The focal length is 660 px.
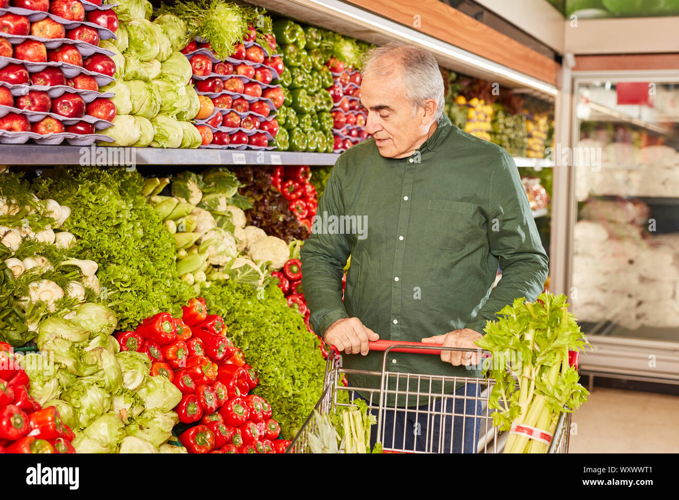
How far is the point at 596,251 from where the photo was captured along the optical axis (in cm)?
633

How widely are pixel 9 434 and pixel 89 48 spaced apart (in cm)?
118

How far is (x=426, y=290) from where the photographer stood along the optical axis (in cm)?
244

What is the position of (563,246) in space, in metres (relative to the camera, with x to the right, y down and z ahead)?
(2.07, -0.03, 6.10)

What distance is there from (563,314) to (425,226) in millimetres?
800

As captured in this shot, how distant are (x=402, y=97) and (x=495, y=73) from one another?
2596mm

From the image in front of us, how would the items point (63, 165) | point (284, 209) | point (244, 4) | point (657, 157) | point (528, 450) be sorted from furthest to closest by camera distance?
1. point (657, 157)
2. point (284, 209)
3. point (244, 4)
4. point (63, 165)
5. point (528, 450)

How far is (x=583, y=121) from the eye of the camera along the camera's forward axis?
6367 mm

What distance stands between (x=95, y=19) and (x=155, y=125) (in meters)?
0.47

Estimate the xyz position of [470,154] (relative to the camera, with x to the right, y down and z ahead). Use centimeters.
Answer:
(48, -35, 244)

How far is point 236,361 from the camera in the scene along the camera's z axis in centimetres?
280

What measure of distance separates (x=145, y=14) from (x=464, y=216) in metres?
1.47

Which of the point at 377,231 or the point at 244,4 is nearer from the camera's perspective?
the point at 377,231

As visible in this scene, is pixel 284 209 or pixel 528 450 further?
pixel 284 209

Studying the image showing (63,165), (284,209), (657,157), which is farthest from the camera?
(657,157)

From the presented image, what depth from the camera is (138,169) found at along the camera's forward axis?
130 inches

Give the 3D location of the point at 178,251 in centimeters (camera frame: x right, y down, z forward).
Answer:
(-73, 1, 299)

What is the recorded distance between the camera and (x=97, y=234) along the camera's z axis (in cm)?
241

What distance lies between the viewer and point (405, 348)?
2.01 meters

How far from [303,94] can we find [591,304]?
408 centimetres

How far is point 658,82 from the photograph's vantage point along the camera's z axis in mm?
5785

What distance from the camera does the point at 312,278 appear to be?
2.46m

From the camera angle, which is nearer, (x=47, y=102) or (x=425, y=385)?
(x=47, y=102)
